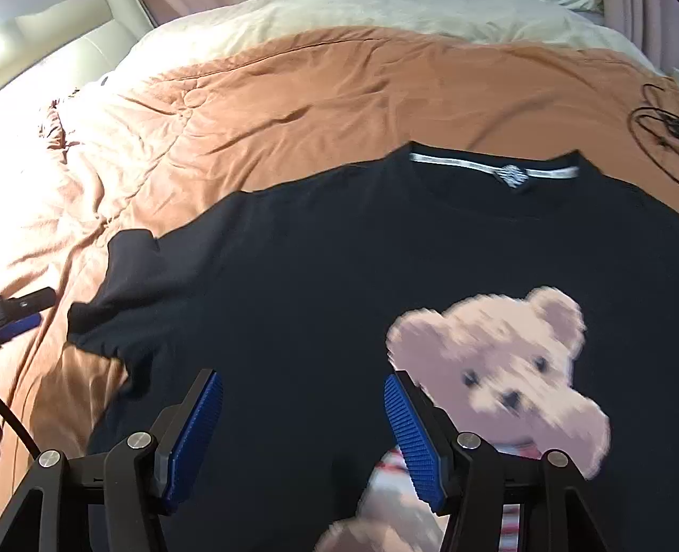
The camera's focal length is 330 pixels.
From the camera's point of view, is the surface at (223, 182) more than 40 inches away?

no

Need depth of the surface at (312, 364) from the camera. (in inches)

10.2 inches

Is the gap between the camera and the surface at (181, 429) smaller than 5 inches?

yes

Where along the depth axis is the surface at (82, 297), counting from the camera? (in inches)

14.9 inches

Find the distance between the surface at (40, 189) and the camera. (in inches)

18.7 inches

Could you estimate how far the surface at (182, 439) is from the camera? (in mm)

71 millimeters

